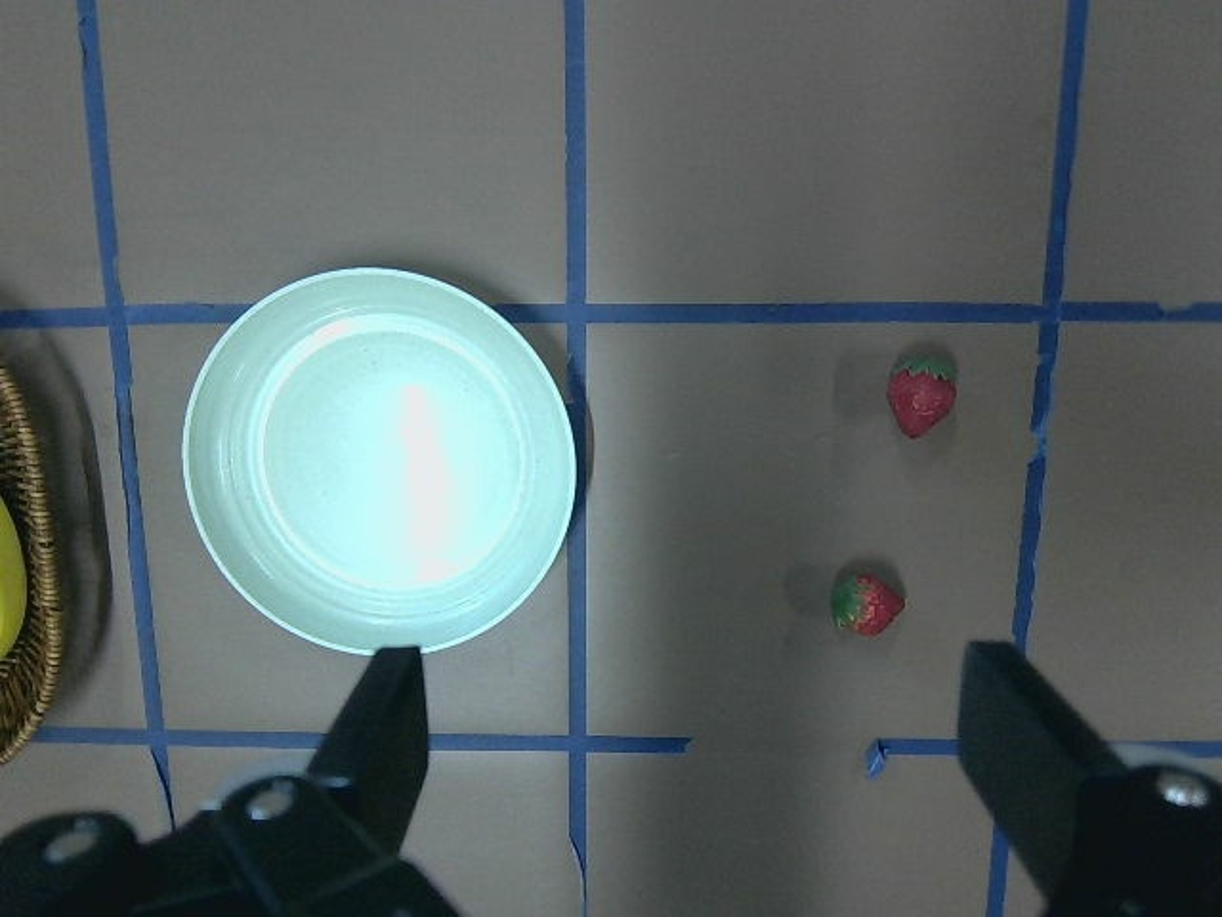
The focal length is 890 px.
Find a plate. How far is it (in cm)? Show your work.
Location: (379, 463)
Endpoints: (184, 460), (573, 460)
Size in pixels = 573 - 184 = 389 px
True size ≈ 19.7 cm
Distance = focal length · true size / size in pixels = 890 · 19.7 / 389 = 45.1 cm
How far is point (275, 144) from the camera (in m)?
0.442
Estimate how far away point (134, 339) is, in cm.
46.2
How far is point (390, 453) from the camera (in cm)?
46.4
